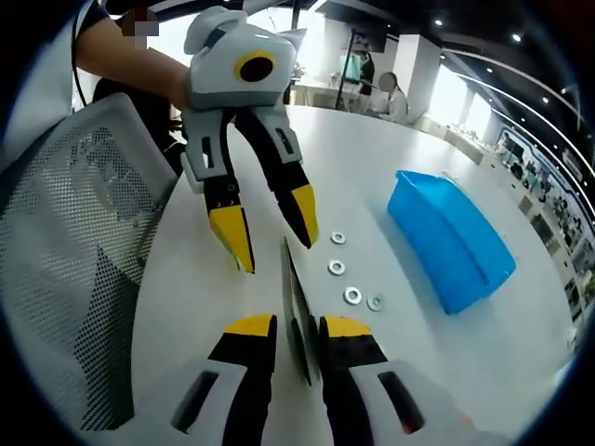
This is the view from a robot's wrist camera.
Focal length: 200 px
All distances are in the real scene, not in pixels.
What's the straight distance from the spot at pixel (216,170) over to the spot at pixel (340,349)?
12.7 cm

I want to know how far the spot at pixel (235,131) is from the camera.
37.9 cm, roughly.

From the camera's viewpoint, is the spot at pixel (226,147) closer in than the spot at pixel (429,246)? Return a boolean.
true

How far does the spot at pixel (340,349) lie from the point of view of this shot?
It's roughly 7.5 cm from the lens.

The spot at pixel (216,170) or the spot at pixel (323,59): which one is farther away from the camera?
The spot at pixel (323,59) lies farther out.

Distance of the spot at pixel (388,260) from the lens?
That's 17.8 cm.

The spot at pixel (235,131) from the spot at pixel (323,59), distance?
That's roughly 370.0 cm.

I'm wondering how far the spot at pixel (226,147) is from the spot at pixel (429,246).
About 20.4 cm, straight-line.

